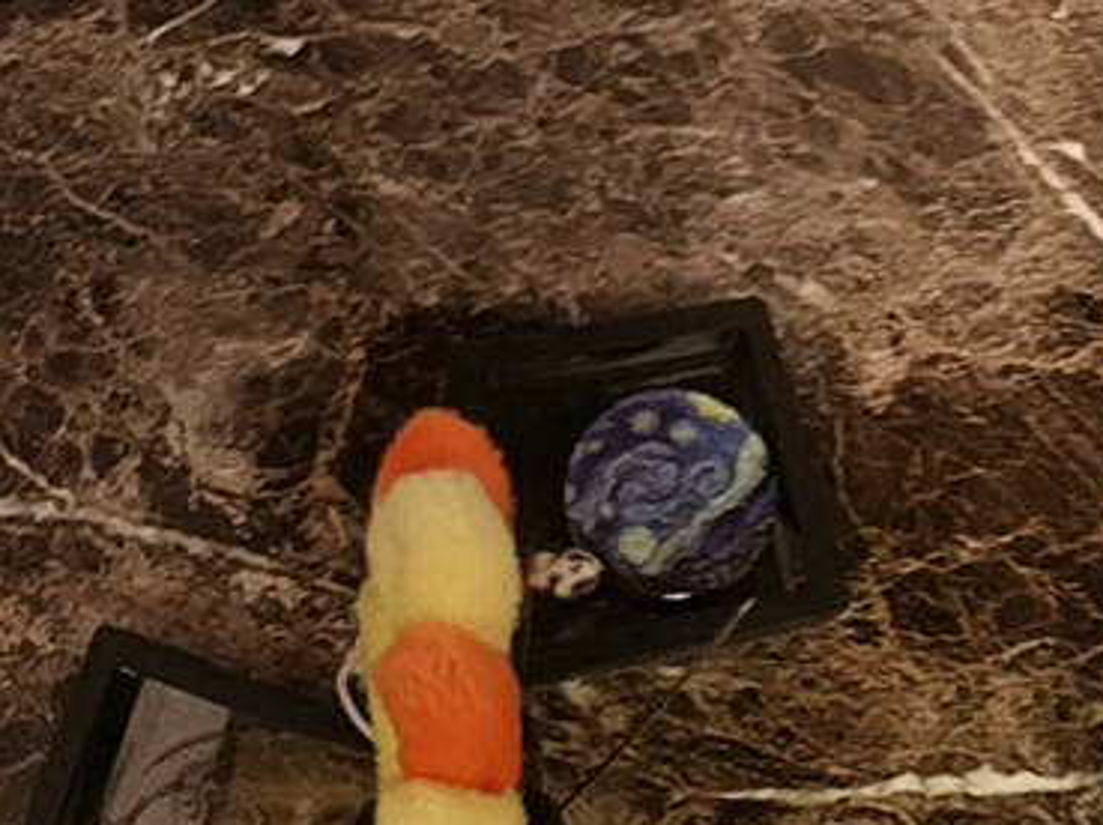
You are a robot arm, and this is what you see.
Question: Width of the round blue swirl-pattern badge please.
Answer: My estimate is 4.3cm.

